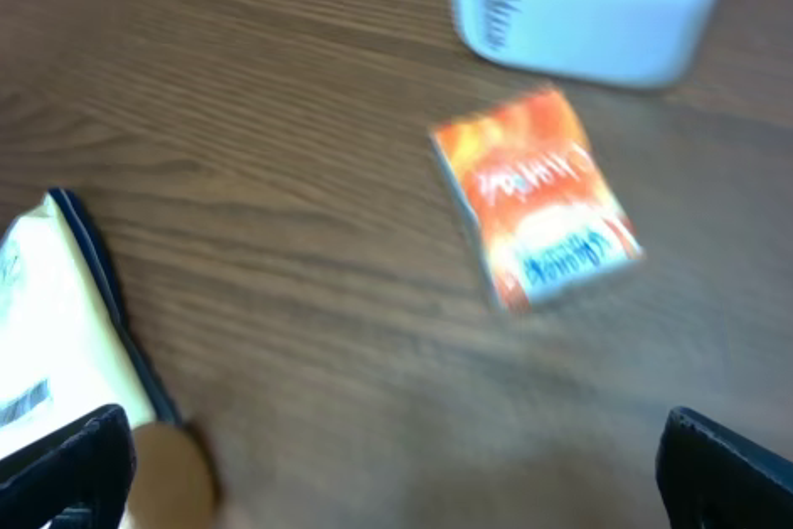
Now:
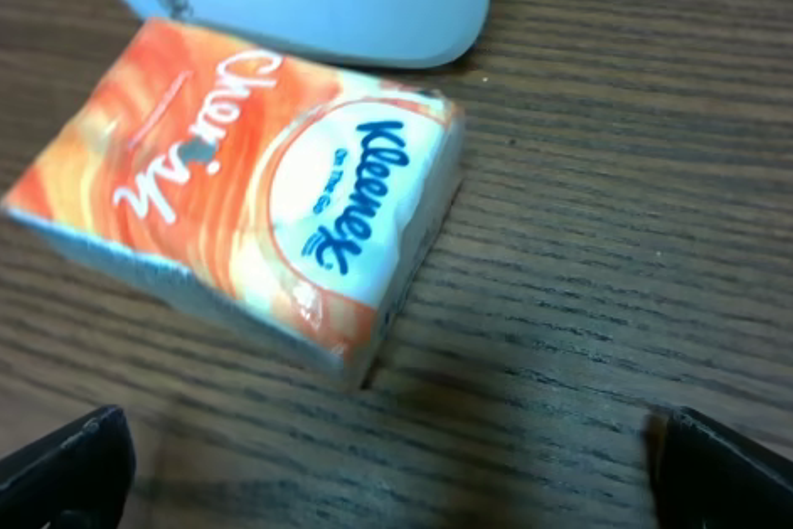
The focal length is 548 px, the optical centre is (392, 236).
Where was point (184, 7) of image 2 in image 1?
[502, 44]
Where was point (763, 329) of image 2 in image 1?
out of view
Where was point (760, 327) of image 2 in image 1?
out of view
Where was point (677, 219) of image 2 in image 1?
[782, 195]
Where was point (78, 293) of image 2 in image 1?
[428, 196]
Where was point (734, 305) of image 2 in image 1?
out of view
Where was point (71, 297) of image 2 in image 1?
[425, 198]
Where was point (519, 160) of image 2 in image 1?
[690, 151]
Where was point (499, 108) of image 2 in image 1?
[681, 119]
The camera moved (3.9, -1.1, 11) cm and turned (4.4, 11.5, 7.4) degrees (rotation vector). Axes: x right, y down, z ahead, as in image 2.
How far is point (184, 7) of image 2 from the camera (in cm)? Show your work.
Same point in image 1: (502, 44)
Lens distortion: small
Without the rotation = (502, 44) rotated by (-4.4, -11.5, -7.4) degrees = (368, 88)
Parallax in x = 368 - 184 = 184 px
Pixels from centre = 368 - 392 = -24 px
Depth = (focal length × move right - pixels from centre × move ahead) / parallax = (548 × 3.9 - (-24) × 11) / 184 = (2137.2 - (-264)) / 184 = 2401.2 / 184 = 13.0 cm
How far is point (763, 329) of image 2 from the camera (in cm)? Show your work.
Same point in image 1: out of view, so can't triangulate
Depth ≈ 10.4 cm
